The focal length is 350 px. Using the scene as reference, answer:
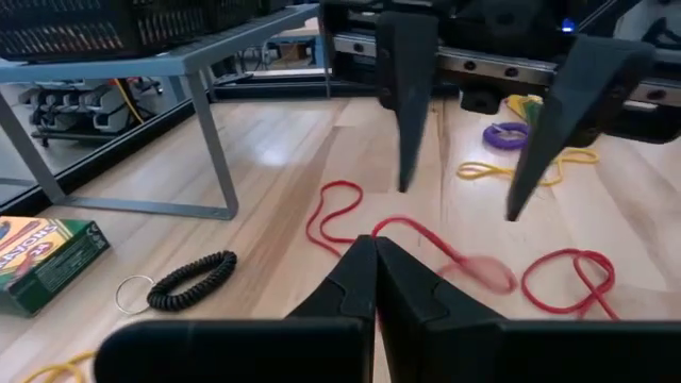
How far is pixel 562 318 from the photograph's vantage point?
19.7 cm

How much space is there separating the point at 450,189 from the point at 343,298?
0.857ft

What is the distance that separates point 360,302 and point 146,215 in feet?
1.041

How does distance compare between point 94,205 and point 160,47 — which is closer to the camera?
point 160,47

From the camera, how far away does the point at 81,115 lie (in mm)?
2470

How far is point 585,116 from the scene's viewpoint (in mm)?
137

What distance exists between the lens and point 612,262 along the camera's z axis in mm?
222

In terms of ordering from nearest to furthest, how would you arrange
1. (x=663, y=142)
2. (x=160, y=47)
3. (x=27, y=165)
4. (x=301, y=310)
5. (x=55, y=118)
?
(x=301, y=310) → (x=663, y=142) → (x=160, y=47) → (x=27, y=165) → (x=55, y=118)

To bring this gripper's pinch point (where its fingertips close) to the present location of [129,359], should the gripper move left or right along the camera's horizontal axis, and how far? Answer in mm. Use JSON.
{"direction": "left", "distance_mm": 32}

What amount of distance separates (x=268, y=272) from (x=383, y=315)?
6.71 inches

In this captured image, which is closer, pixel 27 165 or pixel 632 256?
pixel 632 256

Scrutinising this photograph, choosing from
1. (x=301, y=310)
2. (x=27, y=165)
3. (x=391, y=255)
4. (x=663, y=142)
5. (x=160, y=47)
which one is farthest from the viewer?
(x=27, y=165)

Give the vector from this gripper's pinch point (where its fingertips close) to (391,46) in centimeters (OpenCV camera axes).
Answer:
(1.2, -8.8, 5.0)

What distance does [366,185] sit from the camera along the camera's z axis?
1.074 feet

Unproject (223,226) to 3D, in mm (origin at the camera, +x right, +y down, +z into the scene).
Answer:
(-102, 27, 295)

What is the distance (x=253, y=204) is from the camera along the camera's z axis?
12.57 inches

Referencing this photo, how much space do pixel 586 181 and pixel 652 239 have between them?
78 millimetres

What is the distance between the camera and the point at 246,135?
461 millimetres

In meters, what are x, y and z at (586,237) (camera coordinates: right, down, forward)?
(0.173, 0.030, 0.242)

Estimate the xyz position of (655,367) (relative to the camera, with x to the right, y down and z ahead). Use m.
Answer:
(0.033, 0.018, 0.036)

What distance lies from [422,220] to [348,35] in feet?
0.499

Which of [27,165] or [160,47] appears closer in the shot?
[160,47]

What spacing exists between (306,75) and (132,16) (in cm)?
40.5

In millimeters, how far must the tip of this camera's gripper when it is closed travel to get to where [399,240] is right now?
152

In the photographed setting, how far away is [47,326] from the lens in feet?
0.730

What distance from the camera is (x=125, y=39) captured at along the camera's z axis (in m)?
0.225

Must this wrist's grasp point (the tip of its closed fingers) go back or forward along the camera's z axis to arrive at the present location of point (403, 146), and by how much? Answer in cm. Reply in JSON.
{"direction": "forward", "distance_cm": 3.5}
